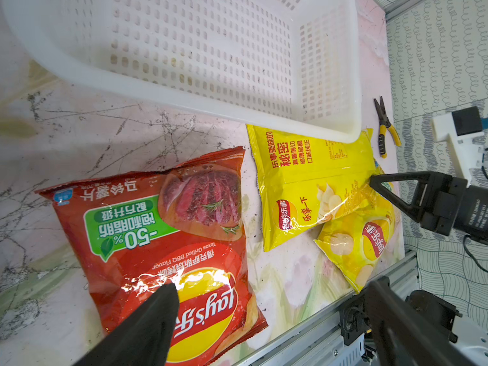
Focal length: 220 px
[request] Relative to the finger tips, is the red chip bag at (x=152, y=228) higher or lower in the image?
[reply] higher
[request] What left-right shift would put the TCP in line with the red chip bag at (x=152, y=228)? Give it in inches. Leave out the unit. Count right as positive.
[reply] -3.9
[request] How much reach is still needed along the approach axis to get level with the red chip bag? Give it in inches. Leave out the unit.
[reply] 3.1
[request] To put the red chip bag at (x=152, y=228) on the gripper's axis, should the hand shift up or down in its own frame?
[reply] down
